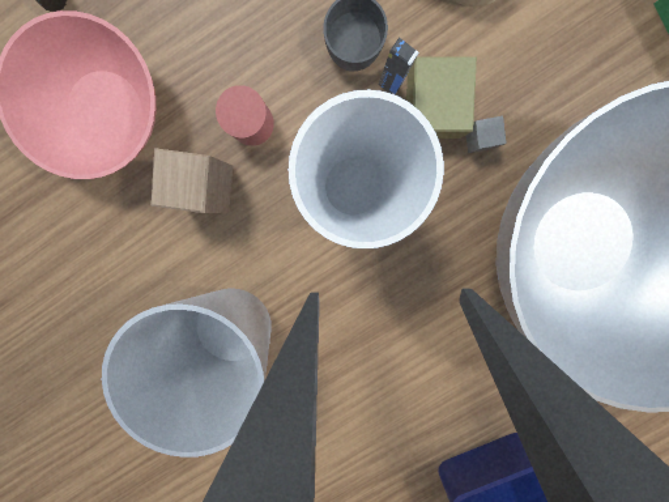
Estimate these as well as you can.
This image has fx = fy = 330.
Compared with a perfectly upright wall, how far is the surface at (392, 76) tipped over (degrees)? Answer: 0
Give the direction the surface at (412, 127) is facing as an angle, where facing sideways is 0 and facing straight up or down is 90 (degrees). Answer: 6
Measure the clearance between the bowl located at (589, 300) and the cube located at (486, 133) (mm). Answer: 25
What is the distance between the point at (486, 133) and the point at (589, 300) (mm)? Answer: 157
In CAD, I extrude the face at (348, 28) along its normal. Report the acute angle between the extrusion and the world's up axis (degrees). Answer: 0
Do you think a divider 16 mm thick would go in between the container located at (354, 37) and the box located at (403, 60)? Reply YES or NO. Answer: NO
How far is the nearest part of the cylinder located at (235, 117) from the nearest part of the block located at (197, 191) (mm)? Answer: 18
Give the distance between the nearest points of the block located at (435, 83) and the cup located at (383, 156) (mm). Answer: 27
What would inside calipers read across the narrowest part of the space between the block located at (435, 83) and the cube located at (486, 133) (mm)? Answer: 3
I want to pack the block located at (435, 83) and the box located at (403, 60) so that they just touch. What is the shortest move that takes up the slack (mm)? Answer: 4
